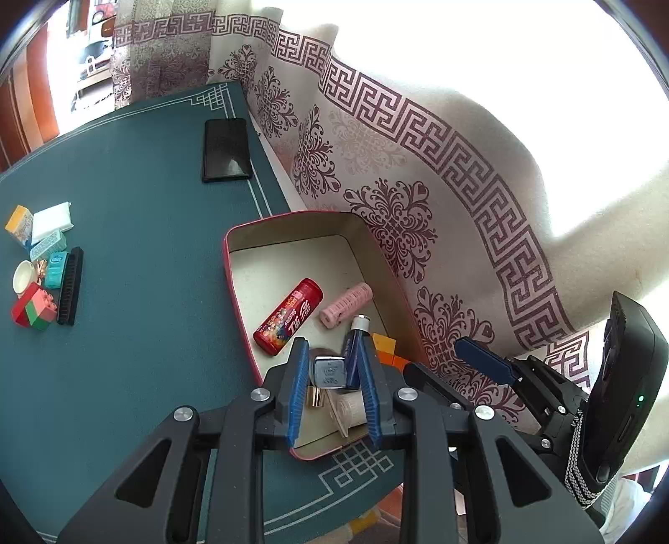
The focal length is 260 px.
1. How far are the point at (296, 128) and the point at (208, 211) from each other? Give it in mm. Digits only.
186
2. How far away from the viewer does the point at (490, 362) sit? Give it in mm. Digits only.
157
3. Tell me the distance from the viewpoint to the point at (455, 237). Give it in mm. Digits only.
223
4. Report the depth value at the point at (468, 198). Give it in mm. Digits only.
200
